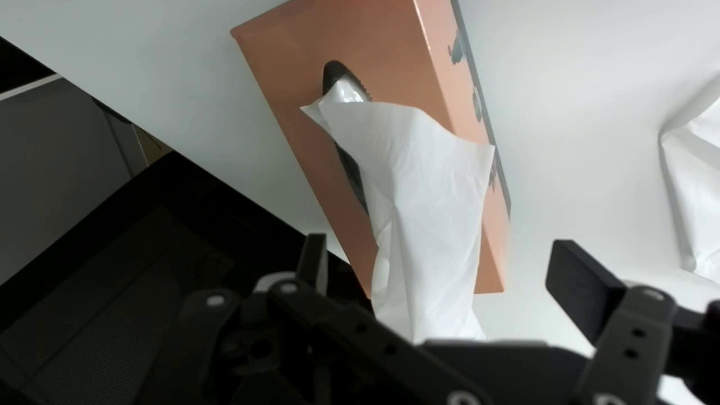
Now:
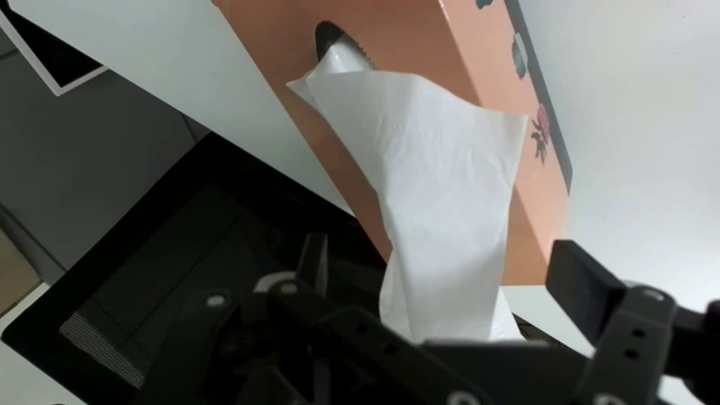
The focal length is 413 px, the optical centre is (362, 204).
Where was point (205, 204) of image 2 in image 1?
[153, 227]
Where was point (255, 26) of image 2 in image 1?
[269, 59]
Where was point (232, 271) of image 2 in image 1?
[178, 297]
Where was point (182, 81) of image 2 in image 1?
[154, 103]
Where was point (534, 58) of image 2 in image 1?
[485, 109]
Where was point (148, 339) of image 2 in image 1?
[81, 368]
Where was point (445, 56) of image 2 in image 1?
[431, 97]
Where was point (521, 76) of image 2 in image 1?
[478, 120]
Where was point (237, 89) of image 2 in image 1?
[211, 114]
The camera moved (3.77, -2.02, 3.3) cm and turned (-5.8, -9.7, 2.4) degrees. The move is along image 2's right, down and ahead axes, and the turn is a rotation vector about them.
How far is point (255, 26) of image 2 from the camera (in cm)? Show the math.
Same point in image 1: (269, 59)
Lens distortion: small
Without the rotation = (269, 59) rotated by (5.8, 9.7, -2.4) degrees = (331, 17)
Parallax in x = 331 − 255 = 76 px
Pixels from centre = 331 − 362 = -31 px
Depth = (focal length × move right − pixels from centre × move ahead) / parallax = (413 × 3.77 − (-31) × 3.3) / 76 = (1557.01 − (-102.3)) / 76 = 1659.31 / 76 = 21.8 cm
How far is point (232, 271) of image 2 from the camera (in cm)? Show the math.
Same point in image 1: (178, 297)
Lens distortion: small
Without the rotation = (178, 297) rotated by (5.8, 9.7, -2.4) degrees = (262, 256)
Parallax in x = 262 − 232 = 30 px
Pixels from centre = 262 − 362 = -100 px
Depth = (focal length × move right − pixels from centre × move ahead) / parallax = (413 × 3.77 − (-100) × 3.3) / 30 = (1557.01 − (-330)) / 30 = 1887.01 / 30 = 62.9 cm
